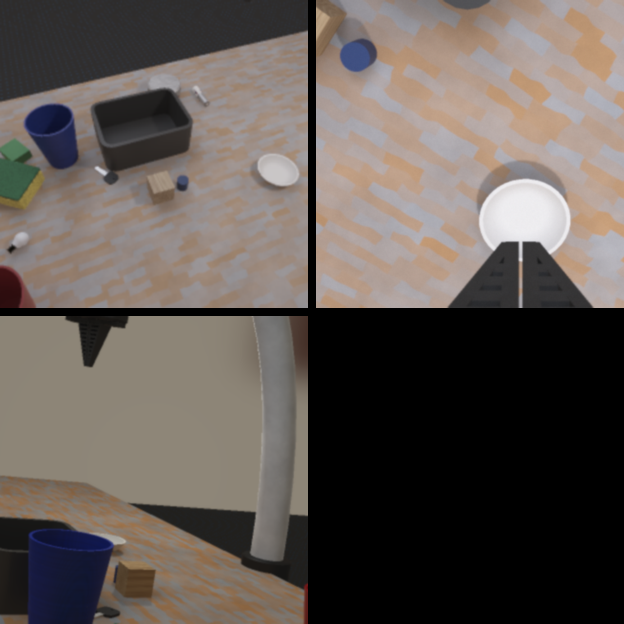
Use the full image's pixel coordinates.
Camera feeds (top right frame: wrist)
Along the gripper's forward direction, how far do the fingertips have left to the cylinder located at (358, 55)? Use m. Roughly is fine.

Something like 0.28 m.

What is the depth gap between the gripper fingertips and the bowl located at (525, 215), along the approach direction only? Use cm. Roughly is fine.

About 30 cm along the axis.

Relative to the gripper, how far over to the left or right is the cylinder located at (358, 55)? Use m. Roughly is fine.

About 0.12 m left, I think.

